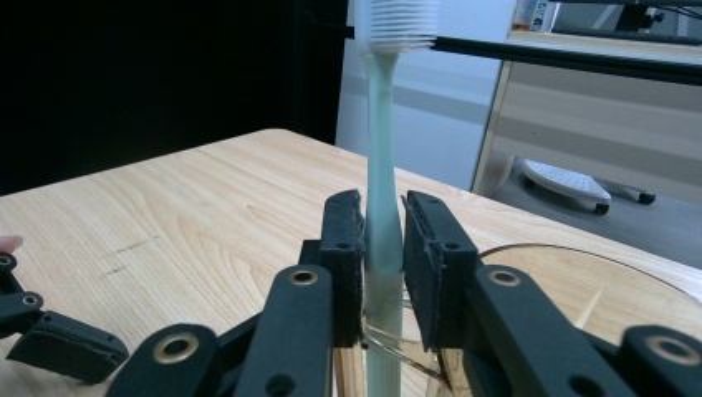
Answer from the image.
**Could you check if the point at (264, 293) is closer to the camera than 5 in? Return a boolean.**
false

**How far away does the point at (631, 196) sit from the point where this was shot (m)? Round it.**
Its depth is about 1.95 m.

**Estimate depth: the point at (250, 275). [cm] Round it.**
Roughly 25 cm from the viewpoint.

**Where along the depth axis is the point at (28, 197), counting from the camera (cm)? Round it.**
That's 32 cm.

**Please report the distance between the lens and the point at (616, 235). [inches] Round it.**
The camera is 62 in from the point at (616, 235).

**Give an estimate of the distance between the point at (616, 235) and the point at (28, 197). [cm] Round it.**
approx 192 cm

